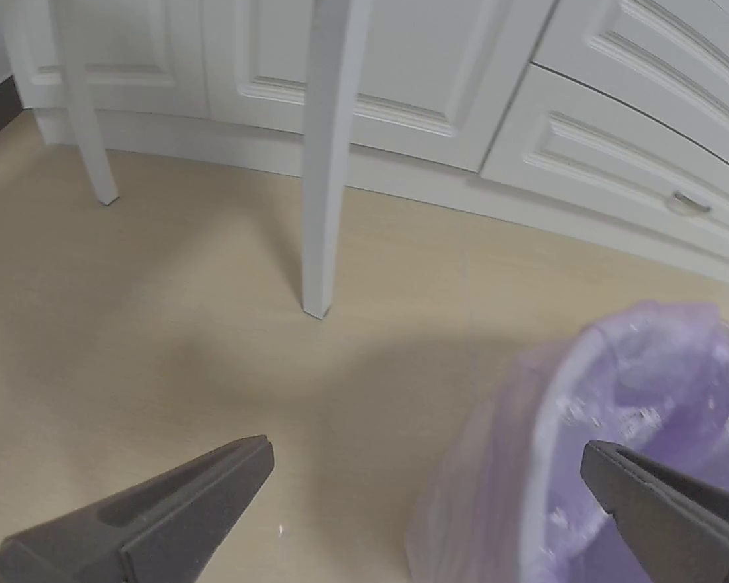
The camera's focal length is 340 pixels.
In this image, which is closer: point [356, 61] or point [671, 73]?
Point [356, 61].
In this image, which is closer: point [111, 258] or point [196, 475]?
Point [196, 475].
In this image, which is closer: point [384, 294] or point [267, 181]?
Point [384, 294].
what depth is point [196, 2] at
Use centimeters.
31.5 cm.
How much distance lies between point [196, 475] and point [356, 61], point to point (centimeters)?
21.3 cm.
